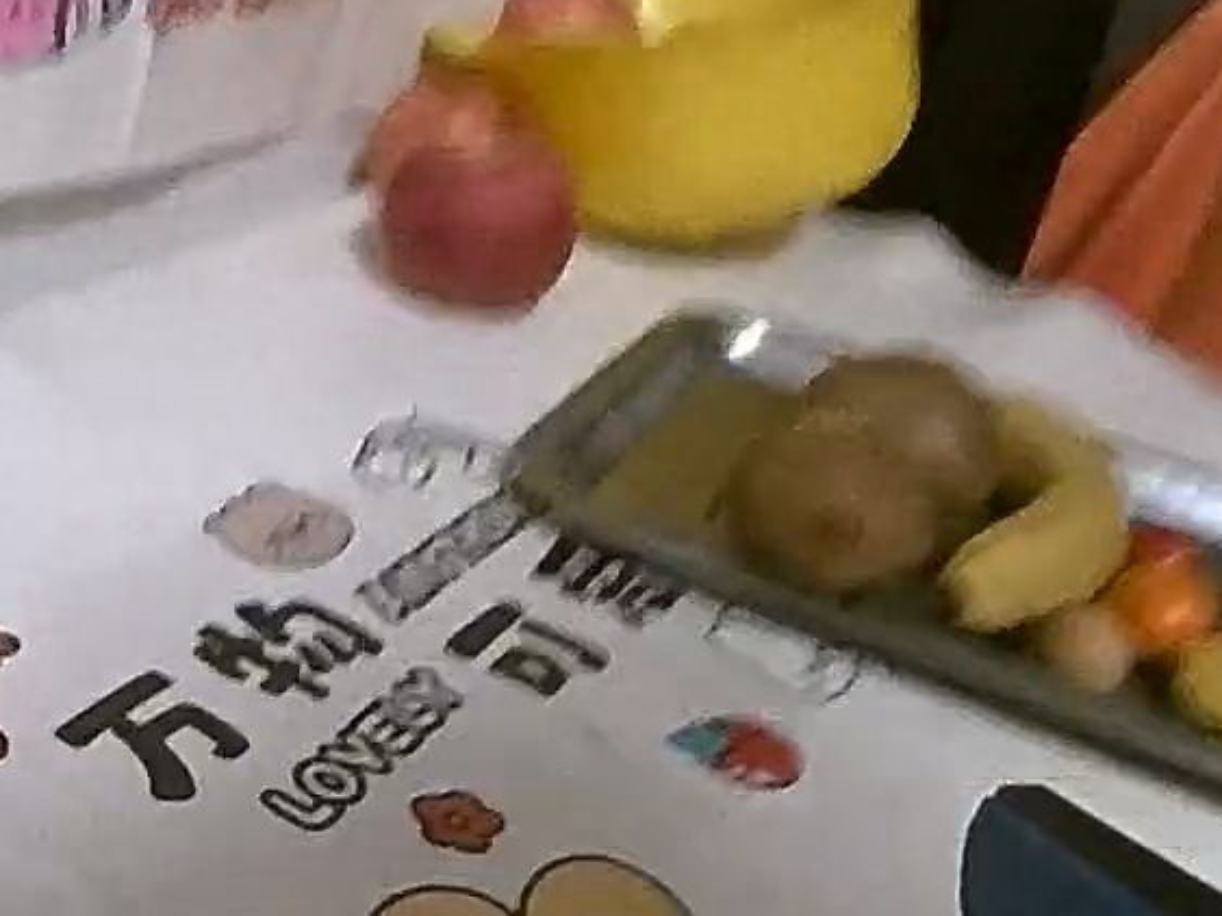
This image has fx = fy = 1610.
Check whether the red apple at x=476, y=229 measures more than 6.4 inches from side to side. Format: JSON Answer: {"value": false}
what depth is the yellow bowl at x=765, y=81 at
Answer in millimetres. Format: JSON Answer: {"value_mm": 592}
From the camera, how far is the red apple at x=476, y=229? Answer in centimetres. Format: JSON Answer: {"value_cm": 54.0}
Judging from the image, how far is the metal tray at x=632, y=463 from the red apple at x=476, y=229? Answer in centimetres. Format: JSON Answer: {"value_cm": 10.6}
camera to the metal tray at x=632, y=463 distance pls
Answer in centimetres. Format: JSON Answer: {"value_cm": 48.4}
